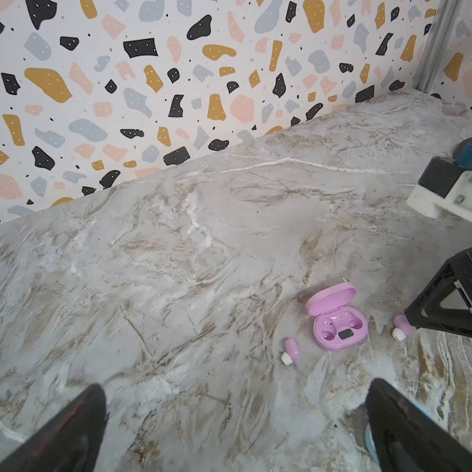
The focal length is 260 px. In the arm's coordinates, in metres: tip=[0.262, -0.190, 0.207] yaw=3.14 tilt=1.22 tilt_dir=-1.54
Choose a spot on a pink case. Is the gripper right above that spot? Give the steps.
Pink case: pixel (340, 327)
Going straight down, the gripper lands at: (255, 469)
Offset right in the image ≈ 0.103 m
Offset up in the image ≈ 0.112 m
Image right, in the arm's axes = (cos(yaw), sin(yaw)) = (cos(3.14), sin(3.14)) = (-1.000, 0.002)
Image up, in the arm's axes = (-sin(yaw), cos(yaw)) = (-0.002, -1.000)
Move = offset right · image right + offset up · image up = 0.103 · (-1.000, 0.002) + 0.112 · (-0.002, -1.000) = (-0.103, -0.112) m
Goal = tip + move = (0.262, -0.190) + (-0.103, -0.112) = (0.159, -0.302) m
Length of the move = √((-0.103)² + (-0.112)²) = 0.152 m
Lined up (within 0.02 m)? 0.152 ≥ 0.02, so no
